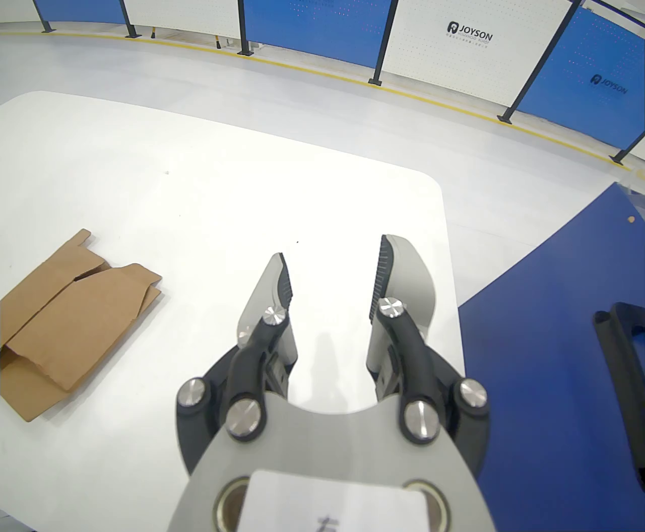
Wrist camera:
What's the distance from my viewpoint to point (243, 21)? 250 cm.
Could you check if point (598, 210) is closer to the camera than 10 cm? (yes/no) No.
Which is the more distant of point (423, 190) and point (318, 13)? Point (318, 13).
